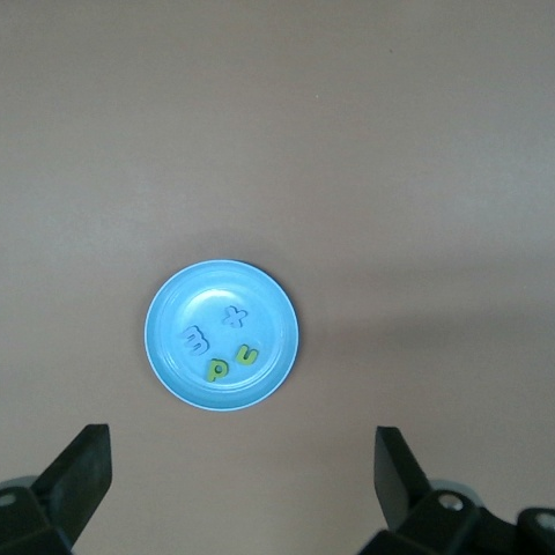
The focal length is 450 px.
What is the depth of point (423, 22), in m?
0.573
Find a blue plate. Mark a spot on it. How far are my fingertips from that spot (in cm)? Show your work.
Where the fingertips would meet: pixel (242, 451), depth: about 16.4 cm
Blue plate: pixel (222, 323), depth: about 59.9 cm
Forward = object depth - fingertip depth = 59.9 - 16.4 = 43.5 cm
Right of the fingertips: about -5.4 cm
Down from the fingertips: about -0.8 cm
Straight-line distance = sqrt(forward^2 + right^2 + down^2) = sqrt(43.5^2 + (-5.4)^2 + (-0.8)^2) = 43.8 cm
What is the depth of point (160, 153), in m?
0.585
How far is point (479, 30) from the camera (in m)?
0.575
